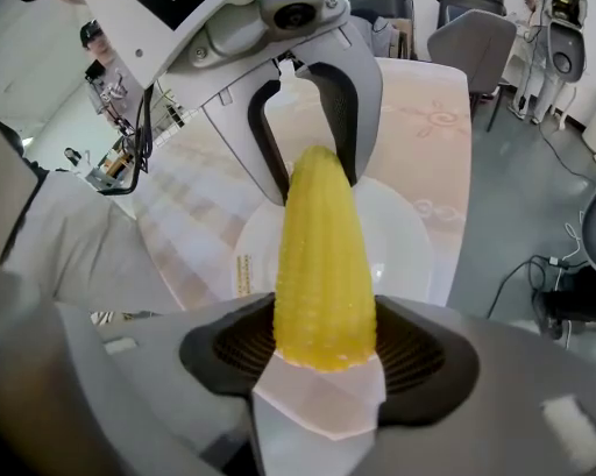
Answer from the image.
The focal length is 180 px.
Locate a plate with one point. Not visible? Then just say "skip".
(408, 239)
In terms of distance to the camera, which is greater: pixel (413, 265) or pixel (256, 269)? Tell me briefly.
Of pixel (413, 265) and pixel (256, 269), the camera is farther from pixel (256, 269).
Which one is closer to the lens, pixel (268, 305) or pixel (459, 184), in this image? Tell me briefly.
Of pixel (268, 305) and pixel (459, 184), the camera is closer to pixel (268, 305).
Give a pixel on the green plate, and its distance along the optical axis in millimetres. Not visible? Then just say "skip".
skip
